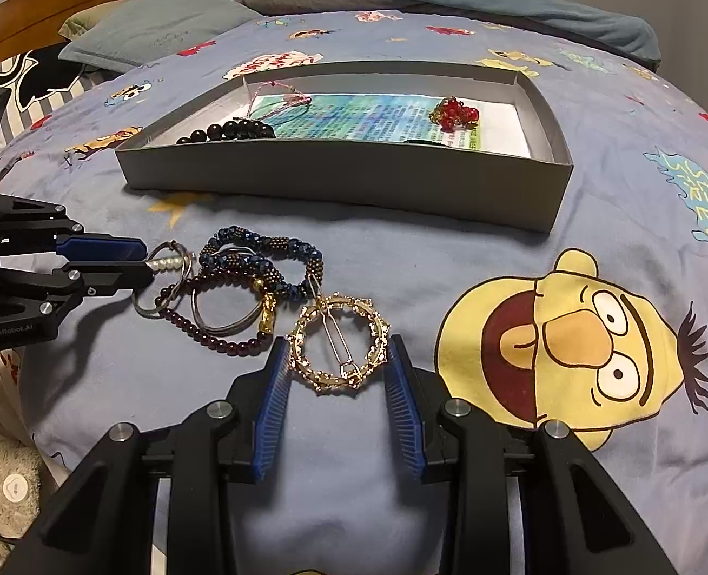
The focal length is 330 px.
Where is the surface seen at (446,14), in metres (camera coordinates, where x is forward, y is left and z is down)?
(0.831, -0.340, -0.930)

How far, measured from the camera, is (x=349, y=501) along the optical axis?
9.4cm

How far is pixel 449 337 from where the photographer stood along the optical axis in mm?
121

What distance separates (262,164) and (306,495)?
151 millimetres

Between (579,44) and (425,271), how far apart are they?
3.598 feet

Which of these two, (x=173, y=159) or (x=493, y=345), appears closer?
(x=493, y=345)

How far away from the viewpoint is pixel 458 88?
25.2 cm

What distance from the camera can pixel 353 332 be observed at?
0.130 m

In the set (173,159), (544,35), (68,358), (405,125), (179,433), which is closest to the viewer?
(179,433)

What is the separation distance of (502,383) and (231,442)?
3.62 inches

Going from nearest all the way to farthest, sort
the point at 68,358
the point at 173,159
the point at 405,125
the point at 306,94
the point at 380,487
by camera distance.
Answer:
the point at 380,487 < the point at 68,358 < the point at 173,159 < the point at 405,125 < the point at 306,94

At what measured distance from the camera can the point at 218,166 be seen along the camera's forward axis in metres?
0.168

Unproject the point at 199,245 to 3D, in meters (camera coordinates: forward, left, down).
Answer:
(0.173, 0.087, -0.023)

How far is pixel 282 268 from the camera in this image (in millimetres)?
153

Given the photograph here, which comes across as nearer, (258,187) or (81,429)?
(81,429)

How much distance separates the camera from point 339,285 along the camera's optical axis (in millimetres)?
143

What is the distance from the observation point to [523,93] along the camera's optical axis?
0.706 ft

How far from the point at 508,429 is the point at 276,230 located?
0.139m

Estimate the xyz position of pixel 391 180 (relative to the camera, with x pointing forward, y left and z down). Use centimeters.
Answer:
(14.3, -1.7, -4.8)

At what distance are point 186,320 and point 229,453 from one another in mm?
102

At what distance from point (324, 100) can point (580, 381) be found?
0.303 meters

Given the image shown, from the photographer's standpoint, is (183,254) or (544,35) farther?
(544,35)

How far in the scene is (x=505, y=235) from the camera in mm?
139
